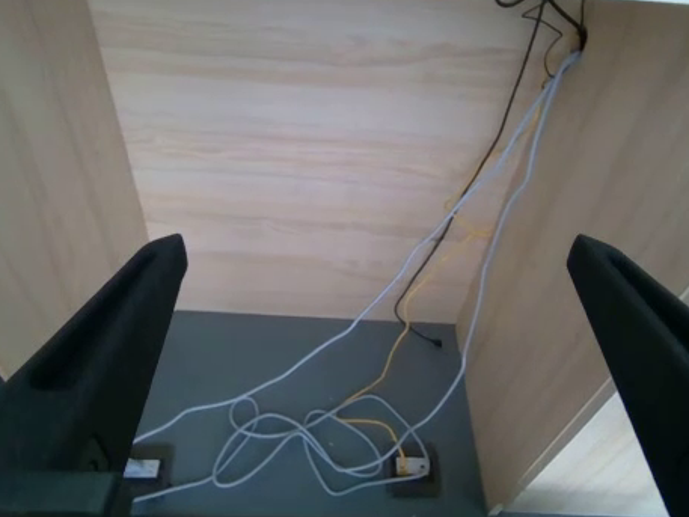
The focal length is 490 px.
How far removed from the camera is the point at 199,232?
106.8 centimetres

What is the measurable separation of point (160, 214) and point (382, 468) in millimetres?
684

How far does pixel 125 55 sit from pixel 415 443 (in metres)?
0.90

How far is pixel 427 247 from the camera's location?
1.09 m

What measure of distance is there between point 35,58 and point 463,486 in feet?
3.36

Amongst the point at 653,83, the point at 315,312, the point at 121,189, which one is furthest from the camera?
the point at 315,312

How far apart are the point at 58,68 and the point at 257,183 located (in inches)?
15.01

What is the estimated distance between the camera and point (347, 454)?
1.05m

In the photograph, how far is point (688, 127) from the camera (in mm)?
535

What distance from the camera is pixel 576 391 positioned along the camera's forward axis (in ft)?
2.32

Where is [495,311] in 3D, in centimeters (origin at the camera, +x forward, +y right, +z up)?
(102.4, 30.2, -11.0)

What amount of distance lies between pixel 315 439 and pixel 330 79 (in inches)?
27.94

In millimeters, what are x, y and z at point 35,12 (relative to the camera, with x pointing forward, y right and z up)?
(635, -378, 300)

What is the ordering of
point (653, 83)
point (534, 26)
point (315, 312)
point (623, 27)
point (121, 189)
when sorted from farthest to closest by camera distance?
point (315, 312) → point (121, 189) → point (534, 26) → point (623, 27) → point (653, 83)

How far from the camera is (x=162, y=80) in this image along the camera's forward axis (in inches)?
33.06

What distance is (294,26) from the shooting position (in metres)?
0.78

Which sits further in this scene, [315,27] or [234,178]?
[234,178]

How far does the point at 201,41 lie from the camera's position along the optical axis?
79.6 cm

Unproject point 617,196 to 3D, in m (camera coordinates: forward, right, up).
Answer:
(0.647, 0.344, 0.076)

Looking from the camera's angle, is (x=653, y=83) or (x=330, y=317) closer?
(x=653, y=83)

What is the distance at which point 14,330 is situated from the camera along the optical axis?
0.62 meters

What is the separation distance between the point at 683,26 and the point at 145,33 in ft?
2.34

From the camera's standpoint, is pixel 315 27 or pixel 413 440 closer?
pixel 315 27
